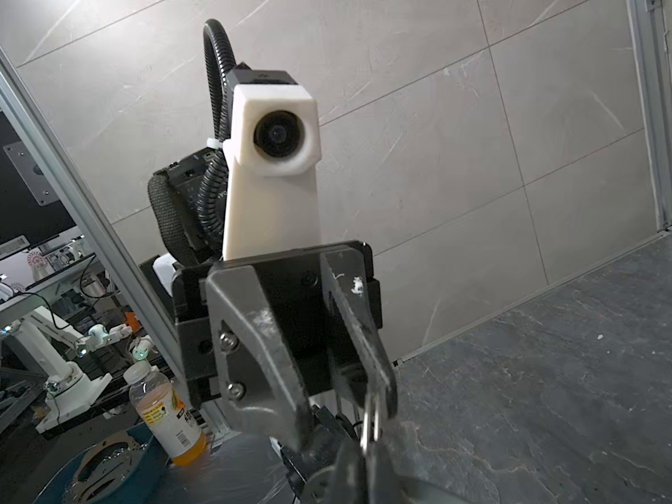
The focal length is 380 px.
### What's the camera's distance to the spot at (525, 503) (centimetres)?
~41.9 centimetres

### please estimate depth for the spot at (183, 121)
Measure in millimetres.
~669 millimetres

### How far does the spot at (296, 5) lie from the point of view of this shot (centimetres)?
~63.1 centimetres

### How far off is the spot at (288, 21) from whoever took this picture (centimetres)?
~63.7 centimetres

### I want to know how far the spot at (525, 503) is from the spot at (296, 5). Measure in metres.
~0.736 metres

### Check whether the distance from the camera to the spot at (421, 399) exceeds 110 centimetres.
No

